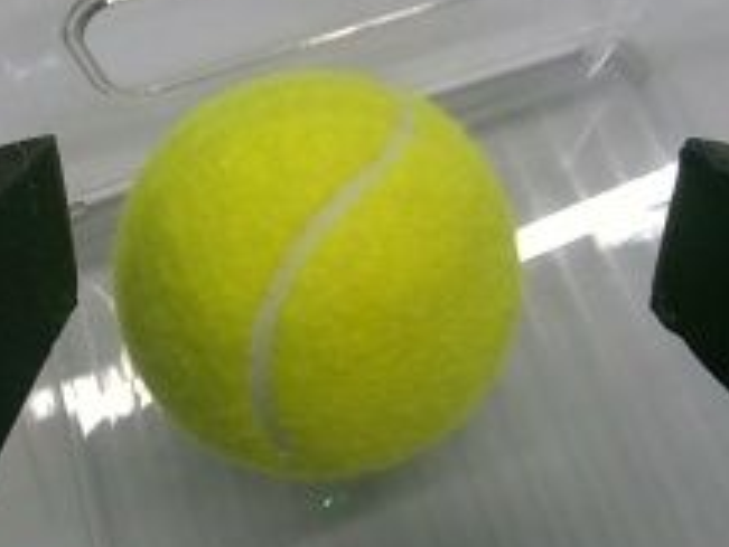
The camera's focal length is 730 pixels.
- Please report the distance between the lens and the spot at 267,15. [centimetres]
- Depth: 17.3 centimetres.
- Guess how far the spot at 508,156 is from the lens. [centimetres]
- I'd say 16.4 centimetres.
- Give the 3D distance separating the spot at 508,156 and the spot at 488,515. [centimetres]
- Estimated: 7.6 centimetres.
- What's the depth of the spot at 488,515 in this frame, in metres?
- Around 0.145 metres.
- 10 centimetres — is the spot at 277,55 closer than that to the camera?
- nope
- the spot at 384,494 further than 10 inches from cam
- nope
